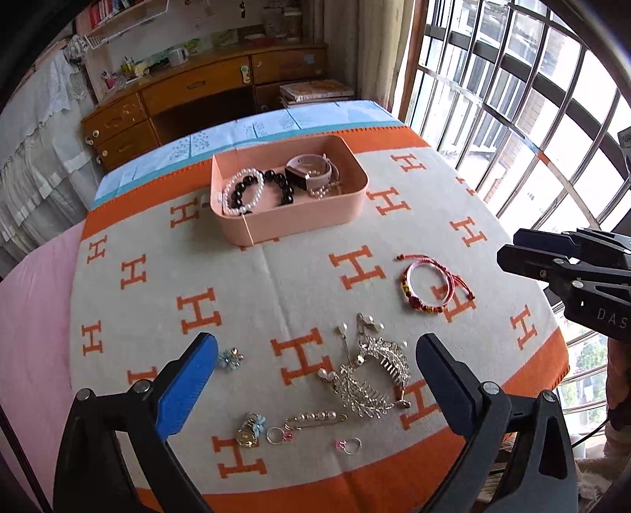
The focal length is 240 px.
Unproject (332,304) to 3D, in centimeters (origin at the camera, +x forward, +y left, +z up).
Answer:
(23.4, -1.8, -3.6)

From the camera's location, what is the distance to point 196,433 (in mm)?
169

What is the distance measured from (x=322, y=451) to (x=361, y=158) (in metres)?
0.38

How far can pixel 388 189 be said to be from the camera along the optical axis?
1.029ft

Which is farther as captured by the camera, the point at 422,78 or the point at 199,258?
the point at 422,78

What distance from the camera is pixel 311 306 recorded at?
0.766 feet

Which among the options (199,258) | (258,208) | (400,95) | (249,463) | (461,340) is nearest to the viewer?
(249,463)

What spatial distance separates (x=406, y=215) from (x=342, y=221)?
8.9 centimetres

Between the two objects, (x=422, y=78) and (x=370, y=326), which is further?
(x=422, y=78)

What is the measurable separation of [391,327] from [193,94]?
1135mm

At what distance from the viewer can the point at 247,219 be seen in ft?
0.76

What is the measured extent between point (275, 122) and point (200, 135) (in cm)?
16.0

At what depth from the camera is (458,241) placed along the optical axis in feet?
0.89

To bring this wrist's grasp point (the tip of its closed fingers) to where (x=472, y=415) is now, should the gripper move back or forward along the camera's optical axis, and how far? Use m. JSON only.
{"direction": "back", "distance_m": 0.076}

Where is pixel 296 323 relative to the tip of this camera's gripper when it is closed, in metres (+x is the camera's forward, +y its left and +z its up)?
(0.094, 0.016, -0.018)

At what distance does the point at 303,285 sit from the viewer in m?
0.24

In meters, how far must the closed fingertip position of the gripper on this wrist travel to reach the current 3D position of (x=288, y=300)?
0.11

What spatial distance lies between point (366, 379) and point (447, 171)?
1.143 feet

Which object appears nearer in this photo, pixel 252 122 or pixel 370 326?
pixel 370 326

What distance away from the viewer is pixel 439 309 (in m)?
0.22

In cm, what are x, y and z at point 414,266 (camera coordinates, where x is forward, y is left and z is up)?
(25.2, -11.1, 0.2)

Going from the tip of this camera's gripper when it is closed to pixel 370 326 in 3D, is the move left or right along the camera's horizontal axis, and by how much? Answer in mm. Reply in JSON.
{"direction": "right", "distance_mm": 55}

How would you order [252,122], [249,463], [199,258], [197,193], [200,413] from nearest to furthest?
[249,463] < [200,413] < [199,258] < [197,193] < [252,122]

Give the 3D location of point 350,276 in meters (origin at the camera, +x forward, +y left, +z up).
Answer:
(0.250, -0.038, -0.008)

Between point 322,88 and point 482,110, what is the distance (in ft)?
1.93

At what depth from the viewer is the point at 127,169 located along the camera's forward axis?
0.37 meters

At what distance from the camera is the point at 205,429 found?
17.2 centimetres
